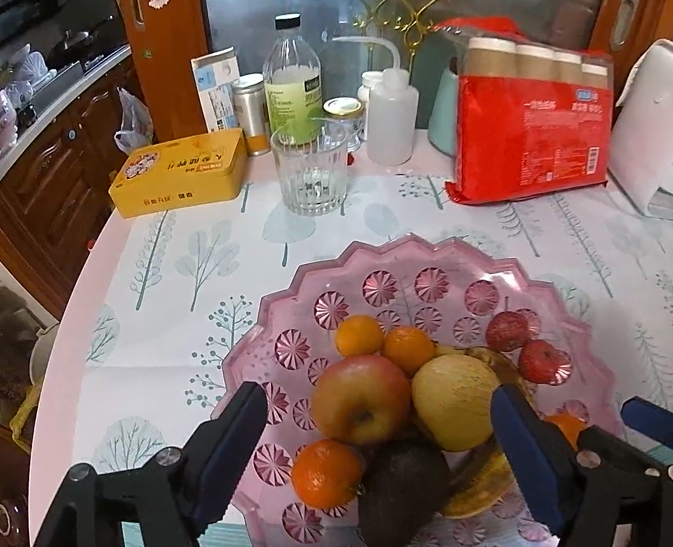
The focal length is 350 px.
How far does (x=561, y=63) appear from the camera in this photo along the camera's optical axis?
304mm

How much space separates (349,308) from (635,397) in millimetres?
215

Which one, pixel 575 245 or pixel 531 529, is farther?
pixel 575 245

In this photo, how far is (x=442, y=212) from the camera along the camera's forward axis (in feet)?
1.284

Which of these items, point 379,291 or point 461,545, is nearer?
point 461,545

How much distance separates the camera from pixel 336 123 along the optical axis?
1.418 feet

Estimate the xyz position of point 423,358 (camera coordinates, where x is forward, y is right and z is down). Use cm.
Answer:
(23.7, 6.2, 6.1)

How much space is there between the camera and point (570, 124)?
33.4 centimetres

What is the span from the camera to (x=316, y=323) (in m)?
0.260

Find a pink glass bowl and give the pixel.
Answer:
[319, 277]

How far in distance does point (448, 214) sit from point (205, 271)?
28.1cm

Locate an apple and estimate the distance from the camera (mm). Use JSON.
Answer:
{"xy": [361, 399], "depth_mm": 198}

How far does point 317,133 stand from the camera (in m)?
0.426

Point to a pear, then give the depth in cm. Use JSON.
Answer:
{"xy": [454, 399], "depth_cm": 18.7}

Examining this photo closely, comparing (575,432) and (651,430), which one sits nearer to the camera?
(651,430)

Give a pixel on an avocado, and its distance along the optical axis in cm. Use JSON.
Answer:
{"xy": [399, 494], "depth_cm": 16.7}

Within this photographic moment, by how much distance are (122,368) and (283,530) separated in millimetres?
227

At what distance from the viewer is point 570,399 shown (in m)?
0.204

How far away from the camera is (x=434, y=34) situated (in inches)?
16.04

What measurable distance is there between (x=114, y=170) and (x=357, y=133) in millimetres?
1396

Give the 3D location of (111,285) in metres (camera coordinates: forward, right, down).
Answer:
(0.348, -0.268, 0.009)

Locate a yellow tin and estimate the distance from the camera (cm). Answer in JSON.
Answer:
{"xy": [179, 173], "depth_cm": 38.5}
